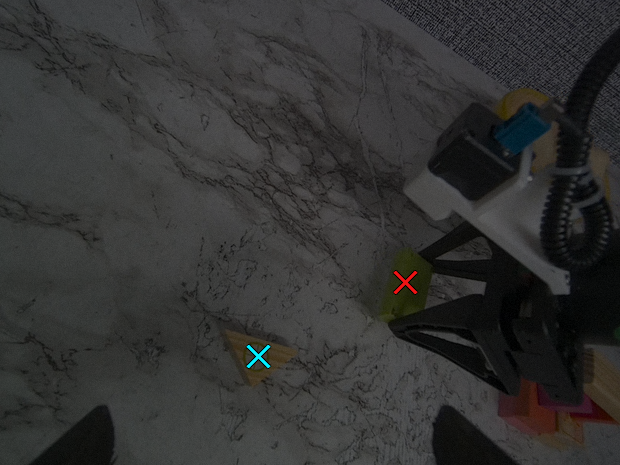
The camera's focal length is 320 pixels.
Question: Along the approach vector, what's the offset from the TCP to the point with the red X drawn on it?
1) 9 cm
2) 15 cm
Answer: 2

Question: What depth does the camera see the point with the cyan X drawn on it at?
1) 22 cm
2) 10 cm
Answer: 1

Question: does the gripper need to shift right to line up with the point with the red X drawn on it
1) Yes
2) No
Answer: 1

